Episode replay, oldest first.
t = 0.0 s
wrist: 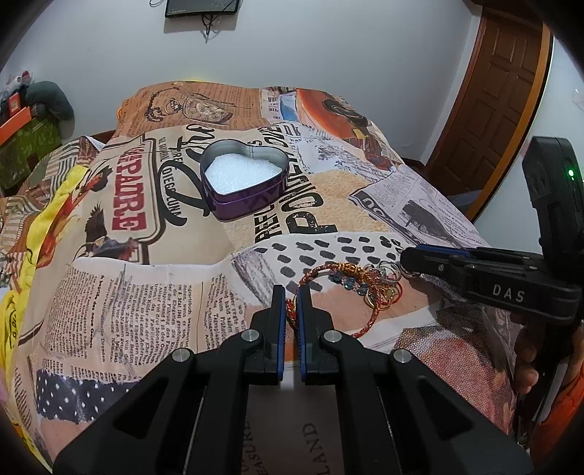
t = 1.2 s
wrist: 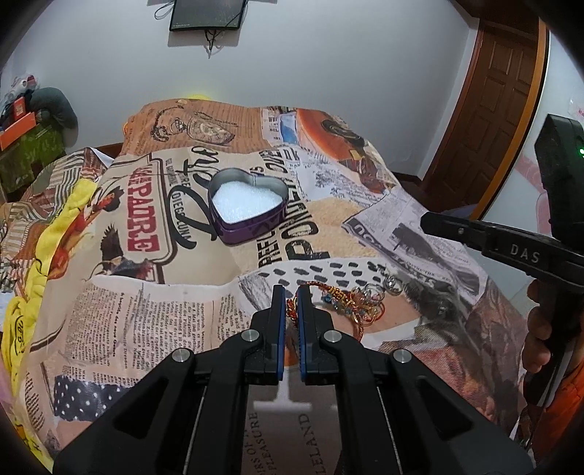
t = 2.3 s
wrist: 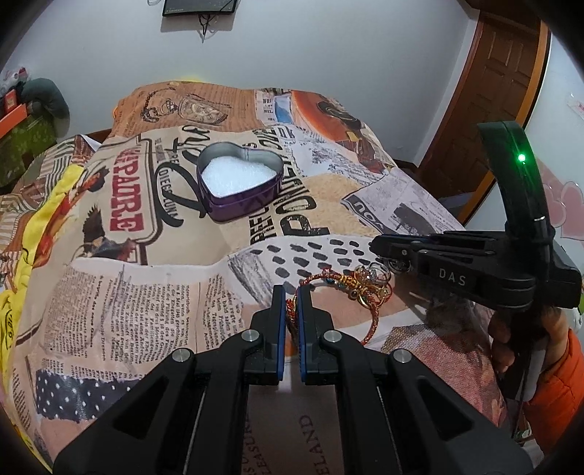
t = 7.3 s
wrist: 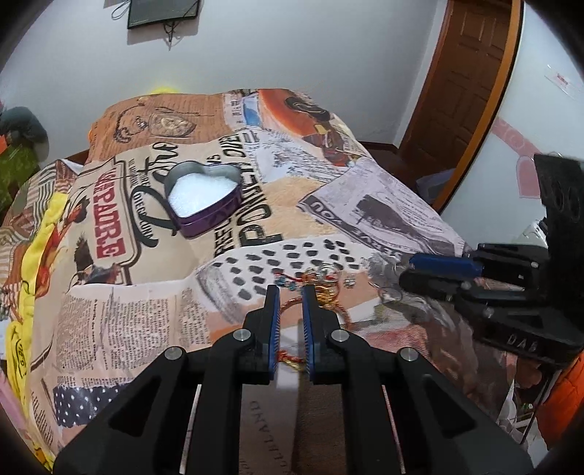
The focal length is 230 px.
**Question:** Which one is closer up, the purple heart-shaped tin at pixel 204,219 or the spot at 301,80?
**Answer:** The purple heart-shaped tin at pixel 204,219.

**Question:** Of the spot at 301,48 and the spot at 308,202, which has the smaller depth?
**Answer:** The spot at 308,202.

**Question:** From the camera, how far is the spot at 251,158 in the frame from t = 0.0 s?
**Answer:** 10.3 in.

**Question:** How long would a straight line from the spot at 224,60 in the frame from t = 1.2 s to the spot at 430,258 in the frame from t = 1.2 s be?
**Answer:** 54.6 in.

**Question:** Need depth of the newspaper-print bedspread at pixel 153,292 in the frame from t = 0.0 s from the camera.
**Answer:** 5.6 in.

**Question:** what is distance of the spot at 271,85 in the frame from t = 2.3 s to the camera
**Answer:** 46.4 in.

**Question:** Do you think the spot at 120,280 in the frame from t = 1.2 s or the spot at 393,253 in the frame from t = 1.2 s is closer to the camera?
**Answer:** The spot at 120,280 in the frame from t = 1.2 s.

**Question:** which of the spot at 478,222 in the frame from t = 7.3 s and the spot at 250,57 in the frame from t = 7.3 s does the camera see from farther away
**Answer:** The spot at 250,57 in the frame from t = 7.3 s.

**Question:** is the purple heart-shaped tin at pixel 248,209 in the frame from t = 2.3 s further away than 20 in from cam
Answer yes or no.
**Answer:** No.

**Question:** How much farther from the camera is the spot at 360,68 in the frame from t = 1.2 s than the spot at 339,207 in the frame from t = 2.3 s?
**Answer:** 37.1 in.

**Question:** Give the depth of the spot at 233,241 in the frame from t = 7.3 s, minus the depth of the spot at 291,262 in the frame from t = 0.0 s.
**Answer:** 2.1 in.

